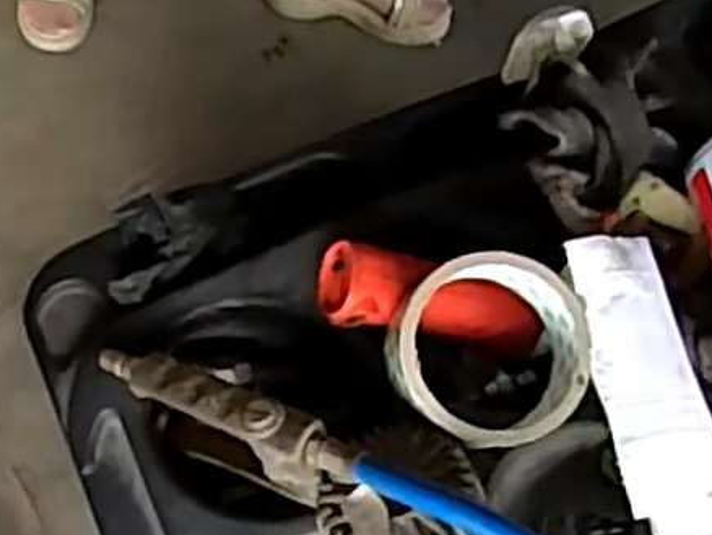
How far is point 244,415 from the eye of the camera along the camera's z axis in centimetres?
52.8

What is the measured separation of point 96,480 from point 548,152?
28.0cm

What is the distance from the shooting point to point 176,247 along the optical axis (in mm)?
613

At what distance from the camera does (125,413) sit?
23.21 inches

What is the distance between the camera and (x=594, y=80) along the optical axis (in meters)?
0.61

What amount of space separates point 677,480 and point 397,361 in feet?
0.42

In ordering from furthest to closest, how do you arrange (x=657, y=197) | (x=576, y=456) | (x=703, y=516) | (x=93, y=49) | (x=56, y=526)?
(x=93, y=49)
(x=56, y=526)
(x=657, y=197)
(x=576, y=456)
(x=703, y=516)

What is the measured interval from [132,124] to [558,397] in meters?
1.15

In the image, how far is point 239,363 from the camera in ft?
2.03

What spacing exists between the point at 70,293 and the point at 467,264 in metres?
0.23

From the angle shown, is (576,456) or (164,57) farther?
(164,57)

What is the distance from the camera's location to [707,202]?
59.0cm

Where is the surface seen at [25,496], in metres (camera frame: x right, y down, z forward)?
(-0.385, 0.267, 1.337)

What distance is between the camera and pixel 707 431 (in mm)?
504

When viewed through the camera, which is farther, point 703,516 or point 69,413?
point 69,413

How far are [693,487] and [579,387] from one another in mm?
66

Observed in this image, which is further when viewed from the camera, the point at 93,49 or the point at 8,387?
the point at 93,49

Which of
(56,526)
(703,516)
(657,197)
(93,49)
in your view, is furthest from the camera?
(93,49)

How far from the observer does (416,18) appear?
161.5 centimetres

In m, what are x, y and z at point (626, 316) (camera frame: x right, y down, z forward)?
(0.121, 0.022, 0.536)

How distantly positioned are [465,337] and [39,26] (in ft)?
3.78

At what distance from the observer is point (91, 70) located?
1613 millimetres

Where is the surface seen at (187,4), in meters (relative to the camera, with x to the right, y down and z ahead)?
(-0.236, -0.368, 1.634)
